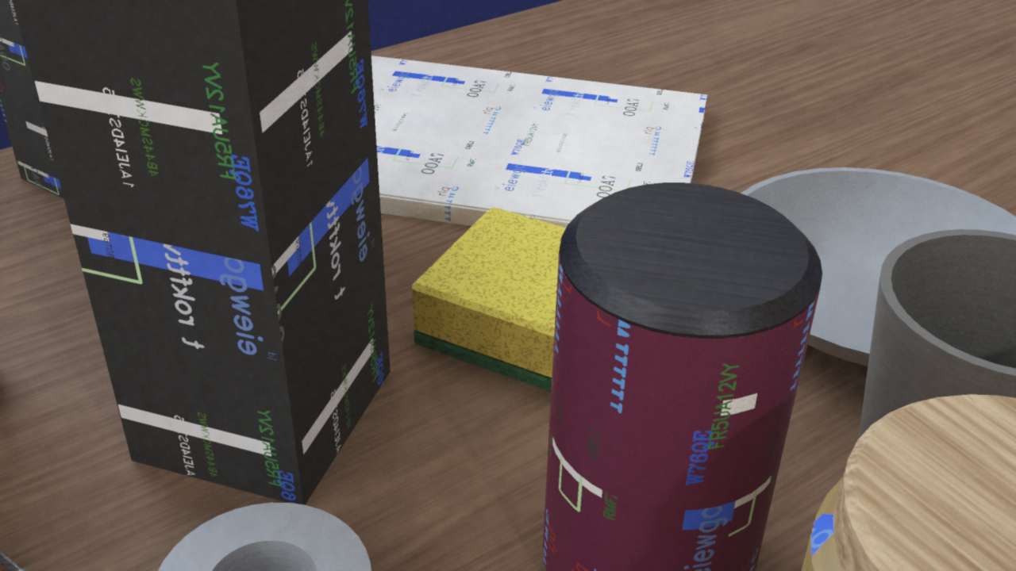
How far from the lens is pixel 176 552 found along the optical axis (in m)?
0.323

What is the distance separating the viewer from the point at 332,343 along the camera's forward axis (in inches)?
14.11

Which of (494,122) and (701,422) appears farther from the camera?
(494,122)

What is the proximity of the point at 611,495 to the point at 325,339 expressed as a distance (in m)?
0.113

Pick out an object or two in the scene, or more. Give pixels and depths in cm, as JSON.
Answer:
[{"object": "can", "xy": [673, 378], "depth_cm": 26.0}]

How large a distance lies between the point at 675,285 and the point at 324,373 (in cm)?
14.1

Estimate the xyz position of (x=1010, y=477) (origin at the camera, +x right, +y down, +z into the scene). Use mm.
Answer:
(98, 37, 214)

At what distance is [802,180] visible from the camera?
491 mm

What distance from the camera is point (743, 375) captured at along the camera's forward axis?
26.0 centimetres

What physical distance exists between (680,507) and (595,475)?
0.92 inches

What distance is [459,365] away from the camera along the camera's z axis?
0.423m

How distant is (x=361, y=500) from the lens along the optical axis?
36.6 centimetres

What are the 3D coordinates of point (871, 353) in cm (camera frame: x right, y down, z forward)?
(10.5, 2.0, 31.5)

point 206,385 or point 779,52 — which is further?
point 779,52

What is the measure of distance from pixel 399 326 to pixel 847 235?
0.204 metres

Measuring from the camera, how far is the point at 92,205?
31.4 cm

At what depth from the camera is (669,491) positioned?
28.1 cm

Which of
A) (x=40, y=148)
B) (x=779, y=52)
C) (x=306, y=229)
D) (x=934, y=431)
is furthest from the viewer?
(x=779, y=52)
